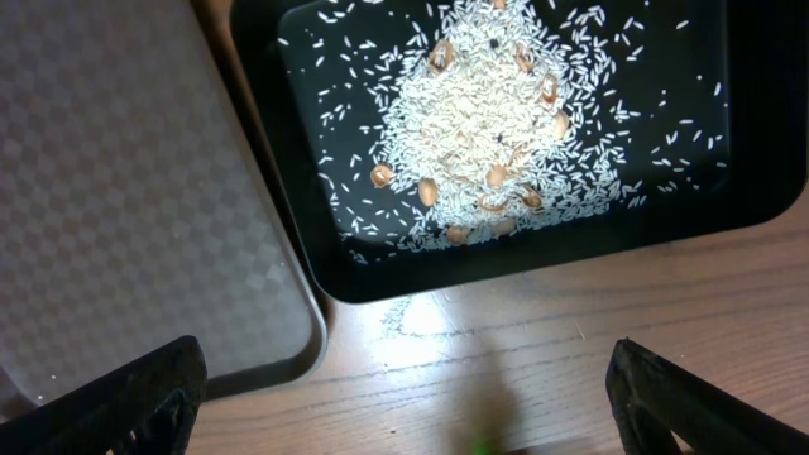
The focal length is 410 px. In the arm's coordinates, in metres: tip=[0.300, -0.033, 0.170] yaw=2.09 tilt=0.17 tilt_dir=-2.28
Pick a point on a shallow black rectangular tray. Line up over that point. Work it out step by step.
Shallow black rectangular tray: pixel (756, 36)
Where the gripper would land: (418, 206)
Offset right in the image ≈ 0.176 m
Offset up in the image ≈ 0.099 m
Image right, in the arm's axes = (cos(yaw), sin(yaw)) = (cos(2.09), sin(2.09)) = (-0.496, 0.868)
Image up, in the arm's axes = (-sin(yaw), cos(yaw)) = (-0.868, -0.496)
Move = offset right × image right + offset up × image up = 0.176 × (-0.496, 0.868) + 0.099 × (-0.868, -0.496) = (-0.173, 0.104) m
New position = tip + move = (0.300, -0.033) + (-0.173, 0.104) = (0.127, 0.071) m
Distance to move = √((-0.173)² + 0.104²) = 0.202 m
Already lined up (within 0.02 m)? 0.202 ≥ 0.02, so no
